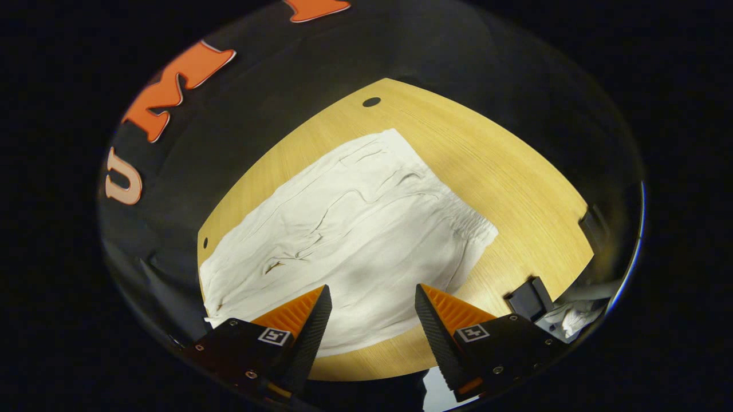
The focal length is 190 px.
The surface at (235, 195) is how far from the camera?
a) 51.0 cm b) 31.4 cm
a

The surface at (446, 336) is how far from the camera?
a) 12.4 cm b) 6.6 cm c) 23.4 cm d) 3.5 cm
b

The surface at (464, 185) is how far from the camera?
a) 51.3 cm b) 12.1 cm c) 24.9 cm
c

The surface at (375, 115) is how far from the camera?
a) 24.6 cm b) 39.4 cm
b

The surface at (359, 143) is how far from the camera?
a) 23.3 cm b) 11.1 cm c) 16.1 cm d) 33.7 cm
d

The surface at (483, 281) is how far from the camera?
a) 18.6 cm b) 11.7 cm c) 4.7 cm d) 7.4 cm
a

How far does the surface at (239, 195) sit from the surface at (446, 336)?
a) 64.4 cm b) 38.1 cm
a

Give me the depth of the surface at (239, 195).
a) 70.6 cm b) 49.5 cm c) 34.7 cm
b

